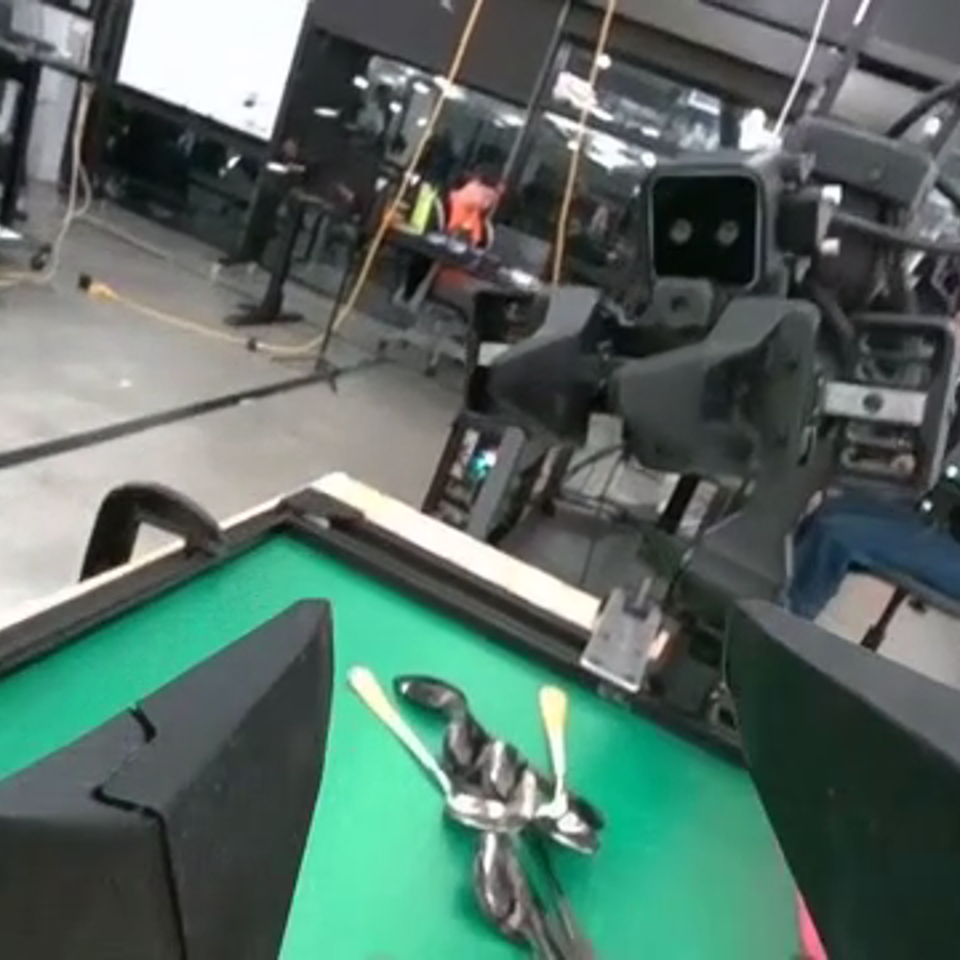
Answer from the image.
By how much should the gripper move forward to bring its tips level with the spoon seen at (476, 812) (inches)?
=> around 11.8in
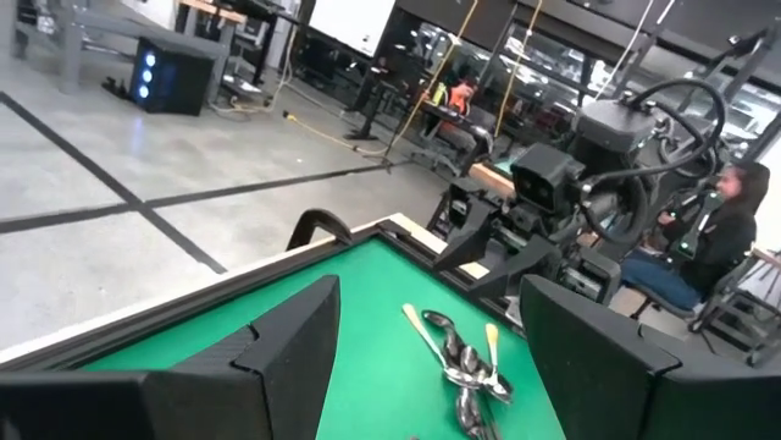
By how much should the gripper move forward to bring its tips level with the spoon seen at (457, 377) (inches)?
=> around 11.8in
